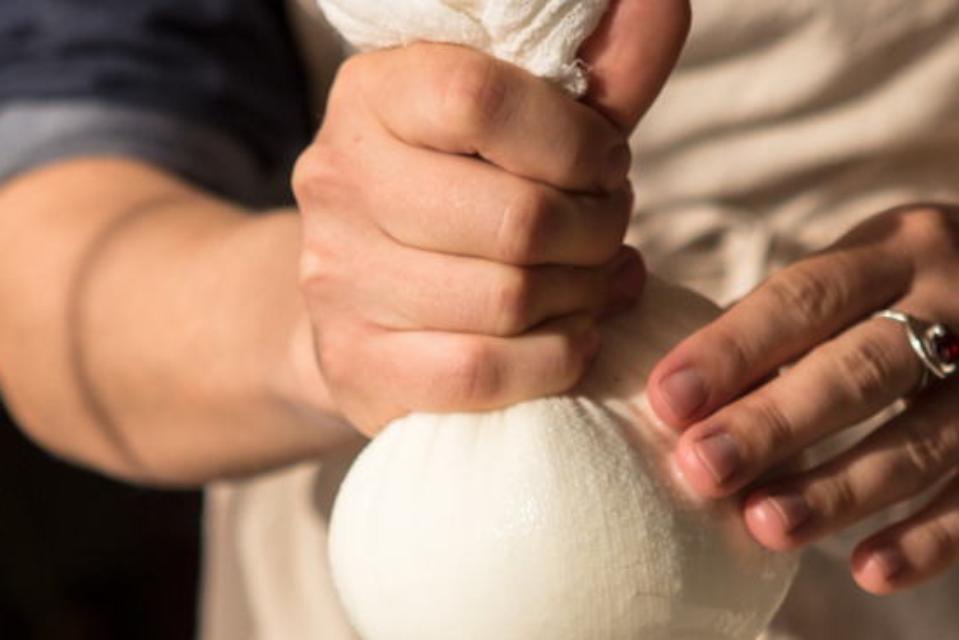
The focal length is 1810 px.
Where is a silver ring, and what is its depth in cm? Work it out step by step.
Position in the image: (928, 345)
Edge pixels: (879, 310), (954, 371)
Size in the image = sqrt((954 - 879)^2 + (371 - 310)^2) = 97 px
Actual size ≈ 2.4 cm
Distance = focal length * actual size / size in the image = 1810 * 2.4 / 97 = 44.8 cm
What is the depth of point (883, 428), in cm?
45.2
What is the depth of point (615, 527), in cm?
41.0
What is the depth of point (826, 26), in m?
0.60
